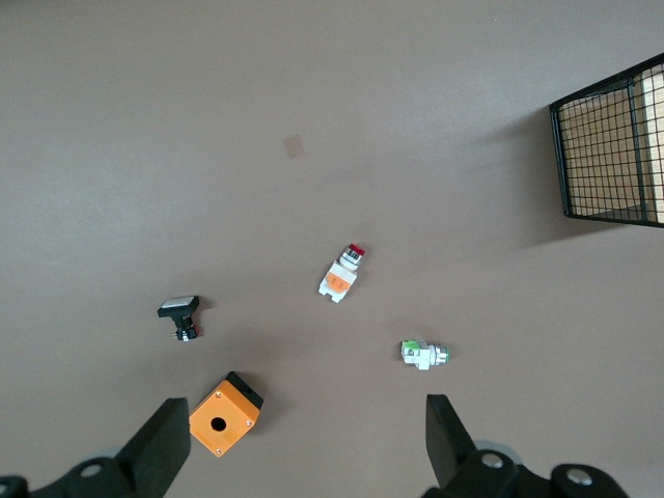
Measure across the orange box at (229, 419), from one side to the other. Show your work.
Actual size ≈ 7.6 cm
Opposite edges: (206, 396), (245, 434)
Apparent size = √((245 − 206)² + (434 − 396)²) = 54 px
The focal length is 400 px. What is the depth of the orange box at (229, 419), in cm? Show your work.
Distance = focal length × actual size ÷ apparent size = 400 × 7.6 ÷ 54 = 56.3 cm
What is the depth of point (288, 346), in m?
0.607
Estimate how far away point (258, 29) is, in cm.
53.9
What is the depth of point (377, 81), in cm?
54.4
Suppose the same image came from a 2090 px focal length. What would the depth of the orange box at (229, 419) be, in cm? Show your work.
Distance = focal length × actual size ÷ apparent size = 2090 × 7.6 ÷ 54 = 294.1 cm
